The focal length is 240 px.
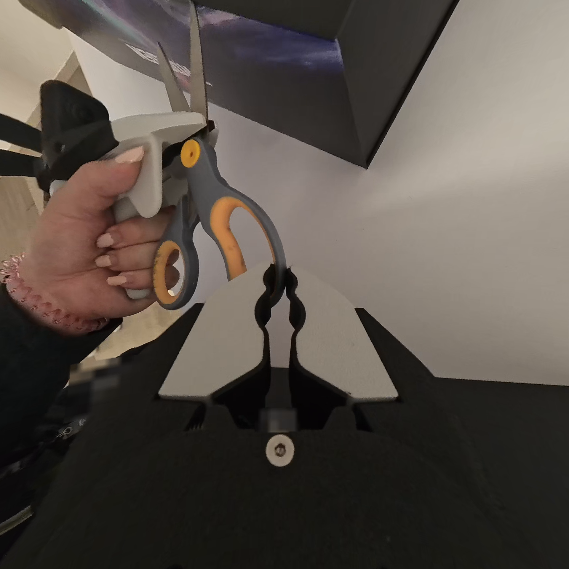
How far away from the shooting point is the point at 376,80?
0.191m

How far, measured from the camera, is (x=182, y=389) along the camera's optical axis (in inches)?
2.50

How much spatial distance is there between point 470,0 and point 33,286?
0.498 meters

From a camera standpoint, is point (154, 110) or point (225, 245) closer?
point (225, 245)

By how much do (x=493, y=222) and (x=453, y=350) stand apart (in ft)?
0.528

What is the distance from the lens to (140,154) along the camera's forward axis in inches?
5.83

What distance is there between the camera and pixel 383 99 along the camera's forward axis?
23.2cm

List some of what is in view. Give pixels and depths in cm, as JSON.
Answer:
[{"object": "dark box", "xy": [308, 77], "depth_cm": 16.7}]

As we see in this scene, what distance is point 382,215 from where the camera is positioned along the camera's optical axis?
0.318 m

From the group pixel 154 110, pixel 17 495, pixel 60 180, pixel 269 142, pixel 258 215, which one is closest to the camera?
pixel 258 215

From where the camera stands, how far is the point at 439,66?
275 millimetres

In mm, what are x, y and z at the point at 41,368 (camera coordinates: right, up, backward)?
(-200, -69, -196)

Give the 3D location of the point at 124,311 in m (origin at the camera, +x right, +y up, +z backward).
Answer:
(-0.134, -0.022, -0.201)

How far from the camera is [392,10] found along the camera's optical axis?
0.154m

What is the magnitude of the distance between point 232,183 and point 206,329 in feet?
1.208

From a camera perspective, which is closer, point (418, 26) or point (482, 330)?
point (418, 26)

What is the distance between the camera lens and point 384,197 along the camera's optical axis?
314 millimetres

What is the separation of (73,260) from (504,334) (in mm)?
434
